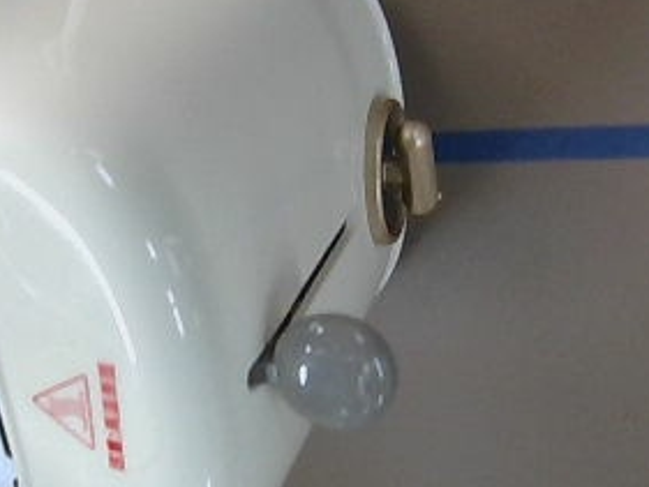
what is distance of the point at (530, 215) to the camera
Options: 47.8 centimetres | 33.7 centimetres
33.7 centimetres

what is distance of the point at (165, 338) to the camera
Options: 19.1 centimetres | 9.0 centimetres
19.1 centimetres

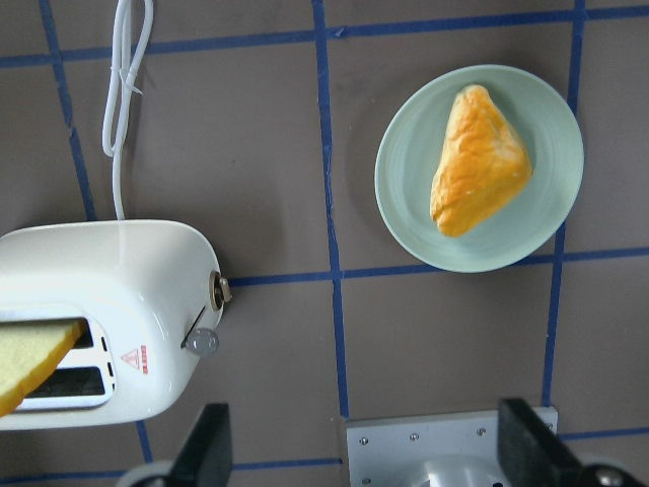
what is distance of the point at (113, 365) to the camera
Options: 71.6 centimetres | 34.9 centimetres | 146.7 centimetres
34.9 centimetres

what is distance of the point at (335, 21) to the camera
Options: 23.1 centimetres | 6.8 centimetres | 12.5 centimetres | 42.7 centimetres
42.7 centimetres

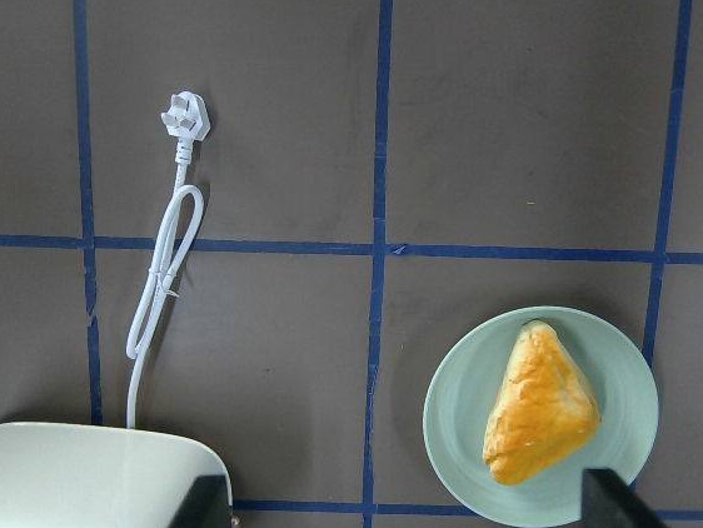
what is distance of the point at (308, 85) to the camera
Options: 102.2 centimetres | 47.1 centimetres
47.1 centimetres

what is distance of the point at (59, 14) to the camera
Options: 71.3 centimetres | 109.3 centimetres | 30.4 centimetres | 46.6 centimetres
46.6 centimetres

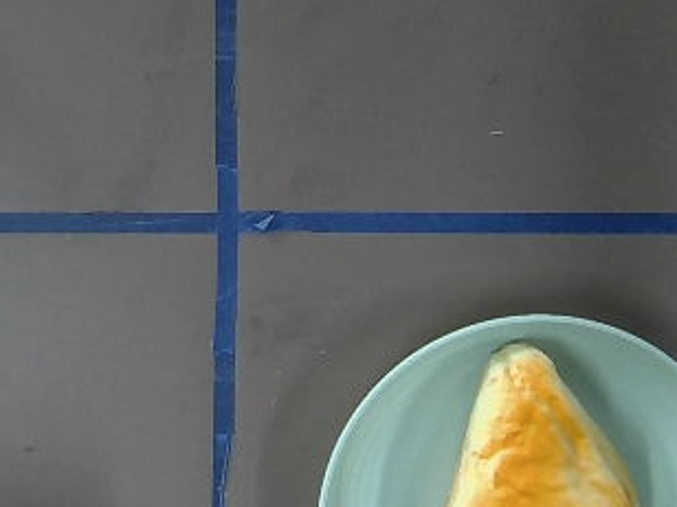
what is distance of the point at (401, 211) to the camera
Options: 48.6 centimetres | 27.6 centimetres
48.6 centimetres

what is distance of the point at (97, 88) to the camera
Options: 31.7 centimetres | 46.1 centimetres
46.1 centimetres

